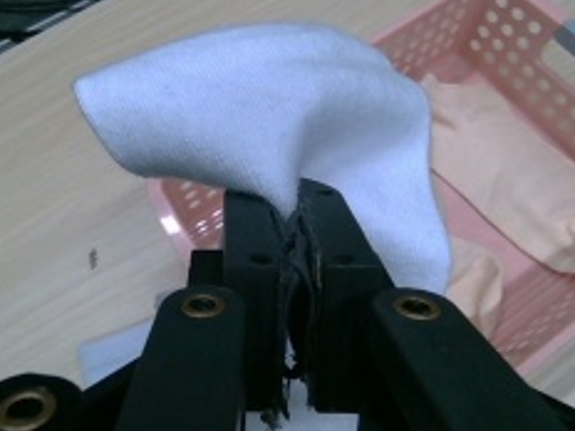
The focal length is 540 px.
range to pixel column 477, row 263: 38.3 cm.
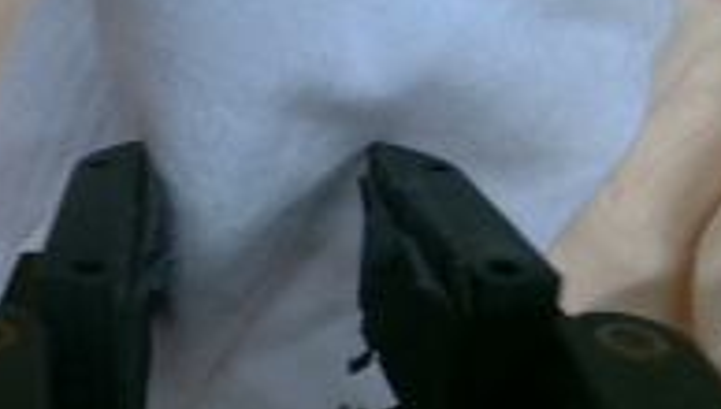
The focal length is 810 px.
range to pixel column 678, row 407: 6.8 cm.
